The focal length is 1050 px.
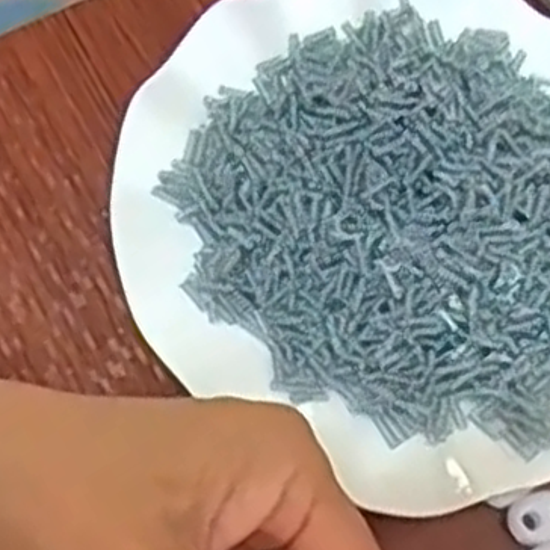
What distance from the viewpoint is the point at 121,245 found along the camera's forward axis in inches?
13.22

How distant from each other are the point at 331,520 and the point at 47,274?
0.158 metres

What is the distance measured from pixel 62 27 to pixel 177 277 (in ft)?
0.384

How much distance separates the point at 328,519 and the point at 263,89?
0.571 ft

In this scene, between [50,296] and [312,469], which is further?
[50,296]

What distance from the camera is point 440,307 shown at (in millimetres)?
337

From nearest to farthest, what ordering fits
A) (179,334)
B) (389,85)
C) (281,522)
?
1. (281,522)
2. (179,334)
3. (389,85)

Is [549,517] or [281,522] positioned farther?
[549,517]

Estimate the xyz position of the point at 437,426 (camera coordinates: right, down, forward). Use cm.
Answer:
(4.9, 4.6, 32.8)

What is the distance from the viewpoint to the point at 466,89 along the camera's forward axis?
1.188ft

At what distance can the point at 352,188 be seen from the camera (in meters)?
0.351

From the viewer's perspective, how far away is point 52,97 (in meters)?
0.371

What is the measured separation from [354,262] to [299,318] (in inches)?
1.00

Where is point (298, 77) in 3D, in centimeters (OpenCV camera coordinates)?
(0.8, -6.8, 36.5)

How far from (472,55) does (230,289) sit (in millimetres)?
120

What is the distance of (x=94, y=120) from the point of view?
14.61 inches

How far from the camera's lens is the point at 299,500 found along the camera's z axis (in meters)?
0.235

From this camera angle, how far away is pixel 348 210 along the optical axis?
34.8cm

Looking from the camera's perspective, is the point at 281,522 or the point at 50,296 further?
the point at 50,296

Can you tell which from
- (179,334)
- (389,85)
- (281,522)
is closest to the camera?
(281,522)

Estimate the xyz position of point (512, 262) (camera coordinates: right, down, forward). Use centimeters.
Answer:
(7.5, -0.4, 34.4)

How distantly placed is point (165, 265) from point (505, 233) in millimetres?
109

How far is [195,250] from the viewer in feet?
1.116
